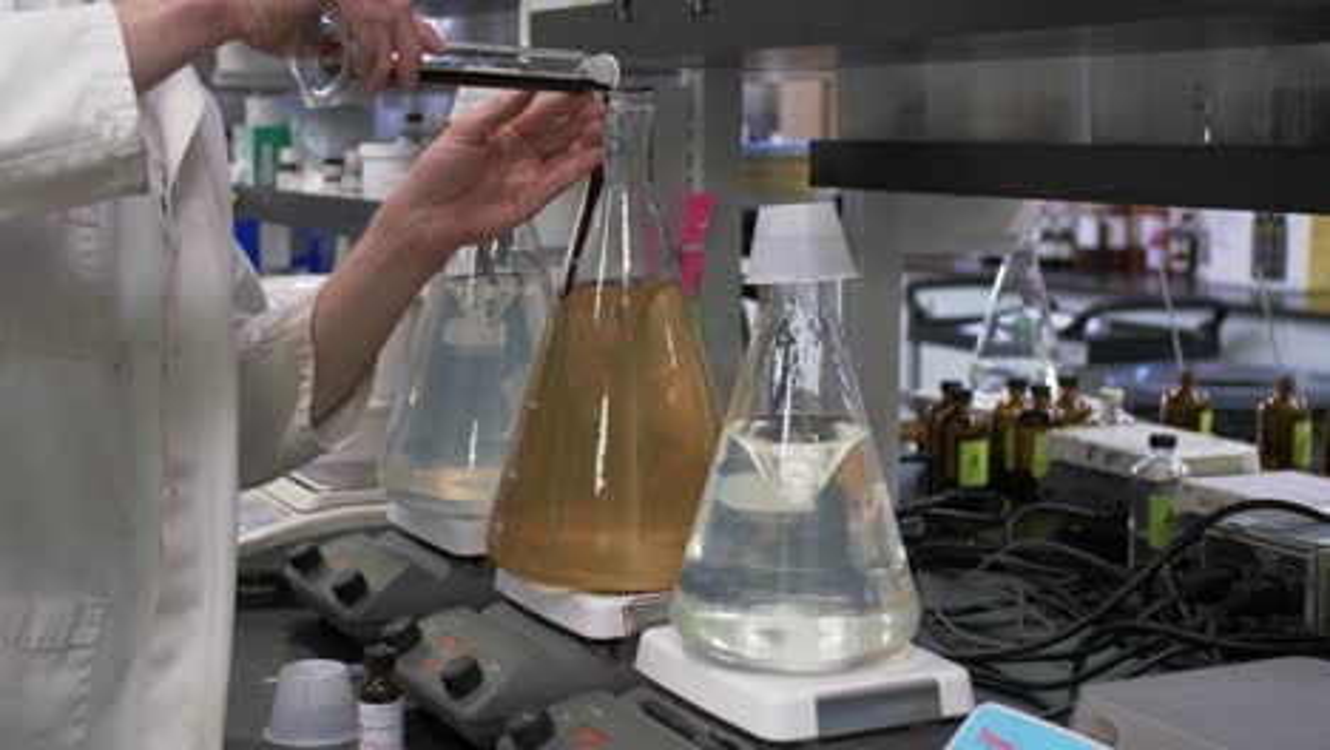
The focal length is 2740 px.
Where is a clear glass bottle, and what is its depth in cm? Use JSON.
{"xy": [609, 401], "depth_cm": 198.6}
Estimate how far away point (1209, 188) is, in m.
1.801
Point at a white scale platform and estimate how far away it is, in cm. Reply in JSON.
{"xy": [586, 609], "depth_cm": 196.6}
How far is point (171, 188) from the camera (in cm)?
193.0
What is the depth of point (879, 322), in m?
2.508
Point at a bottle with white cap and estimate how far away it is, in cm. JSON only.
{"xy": [797, 484], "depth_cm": 182.3}
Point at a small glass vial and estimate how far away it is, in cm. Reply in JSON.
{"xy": [1155, 498], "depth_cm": 223.0}
